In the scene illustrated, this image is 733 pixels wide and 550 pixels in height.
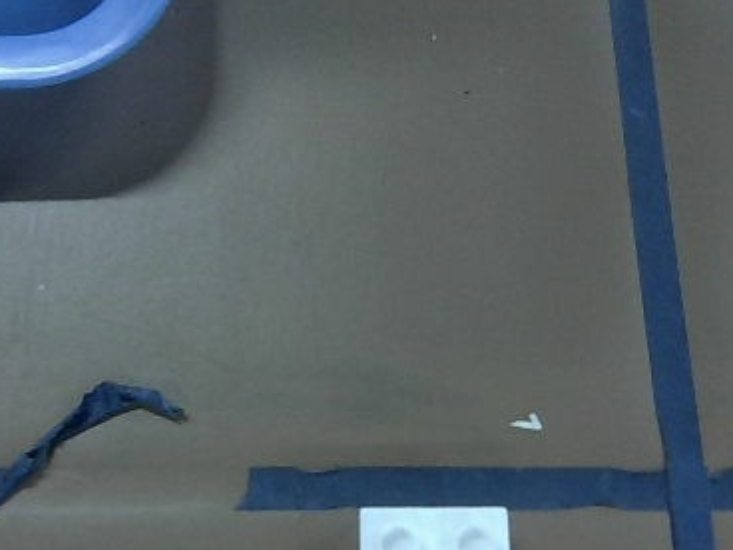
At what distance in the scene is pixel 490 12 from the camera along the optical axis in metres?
0.26

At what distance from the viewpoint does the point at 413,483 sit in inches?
8.54

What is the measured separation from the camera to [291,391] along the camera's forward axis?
0.22 meters

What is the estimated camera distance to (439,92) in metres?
0.25

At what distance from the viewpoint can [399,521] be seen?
193mm

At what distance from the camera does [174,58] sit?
25.3cm

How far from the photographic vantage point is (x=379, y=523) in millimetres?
193

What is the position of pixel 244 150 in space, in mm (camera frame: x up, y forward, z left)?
(33, 245, 33)

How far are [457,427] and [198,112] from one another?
0.11 metres

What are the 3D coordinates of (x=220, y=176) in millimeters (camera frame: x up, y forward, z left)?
(26, 242, 38)

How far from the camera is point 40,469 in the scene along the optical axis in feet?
0.71

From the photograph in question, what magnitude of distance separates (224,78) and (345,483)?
4.47 inches

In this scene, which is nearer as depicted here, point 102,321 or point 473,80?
point 102,321

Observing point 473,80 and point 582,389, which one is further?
point 473,80

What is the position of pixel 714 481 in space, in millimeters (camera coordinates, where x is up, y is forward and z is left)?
(-49, 218, -82)

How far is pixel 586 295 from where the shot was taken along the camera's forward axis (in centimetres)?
23.4

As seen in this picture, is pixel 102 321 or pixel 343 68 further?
pixel 343 68

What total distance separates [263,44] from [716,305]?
138 millimetres

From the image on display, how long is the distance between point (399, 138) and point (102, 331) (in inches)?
3.63

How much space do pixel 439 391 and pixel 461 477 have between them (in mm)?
21

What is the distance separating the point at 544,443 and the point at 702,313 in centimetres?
5.3
